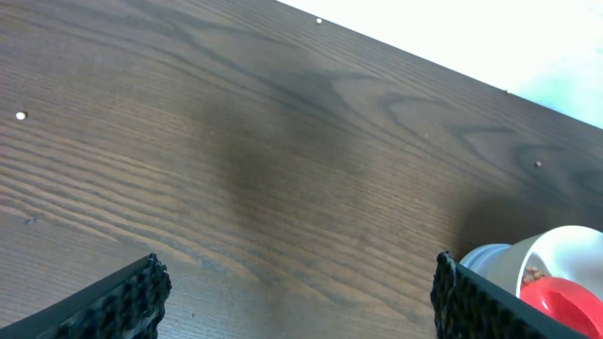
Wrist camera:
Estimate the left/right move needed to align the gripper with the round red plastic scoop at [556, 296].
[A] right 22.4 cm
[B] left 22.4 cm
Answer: [A]
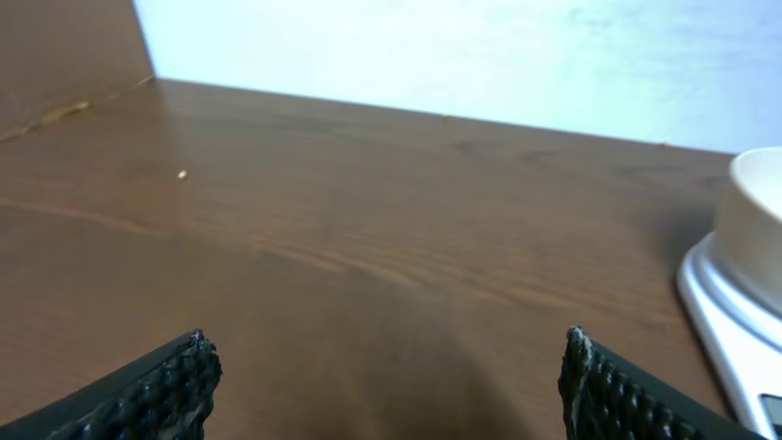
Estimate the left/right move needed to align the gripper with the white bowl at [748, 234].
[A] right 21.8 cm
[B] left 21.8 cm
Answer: [A]
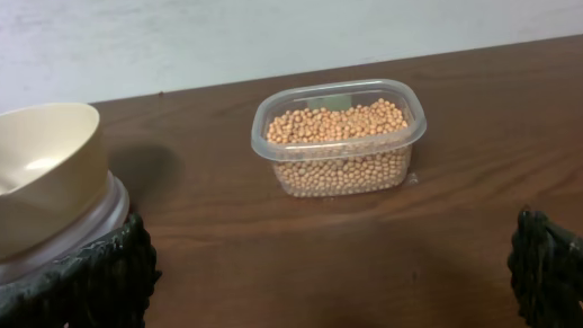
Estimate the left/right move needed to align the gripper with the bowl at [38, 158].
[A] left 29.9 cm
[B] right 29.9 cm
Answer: [A]
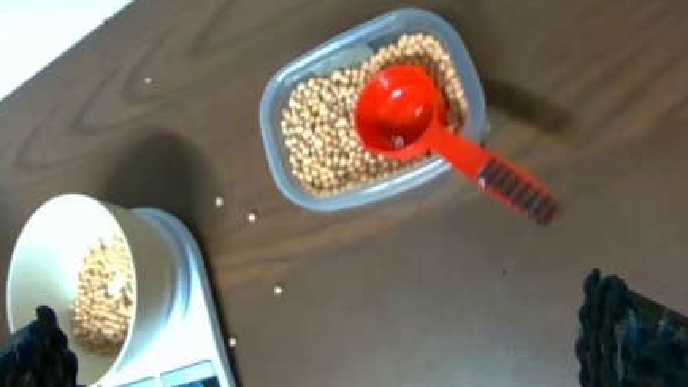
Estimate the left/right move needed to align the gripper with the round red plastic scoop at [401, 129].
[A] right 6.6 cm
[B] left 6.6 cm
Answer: [A]
